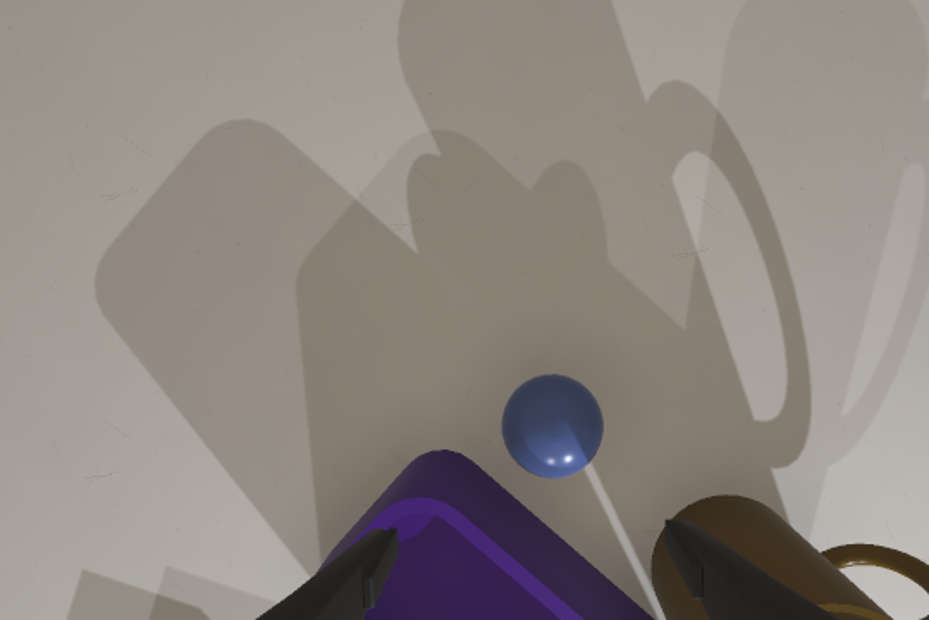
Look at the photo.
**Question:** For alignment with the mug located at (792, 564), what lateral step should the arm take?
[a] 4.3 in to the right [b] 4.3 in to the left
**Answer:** a

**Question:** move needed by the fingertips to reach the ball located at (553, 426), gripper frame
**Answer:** 0.4 in to the right / 0.1 in up / 4.1 in forward

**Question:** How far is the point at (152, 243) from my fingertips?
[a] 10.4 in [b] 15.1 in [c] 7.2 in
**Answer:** a

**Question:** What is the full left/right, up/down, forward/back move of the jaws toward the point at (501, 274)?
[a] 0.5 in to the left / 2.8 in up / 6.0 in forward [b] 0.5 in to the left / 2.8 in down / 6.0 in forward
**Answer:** a

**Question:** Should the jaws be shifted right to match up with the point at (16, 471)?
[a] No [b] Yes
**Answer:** a

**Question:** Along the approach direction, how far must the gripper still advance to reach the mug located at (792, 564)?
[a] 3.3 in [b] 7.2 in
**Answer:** a

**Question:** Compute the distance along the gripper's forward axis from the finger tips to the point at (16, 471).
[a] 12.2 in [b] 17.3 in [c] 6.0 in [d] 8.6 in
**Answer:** c

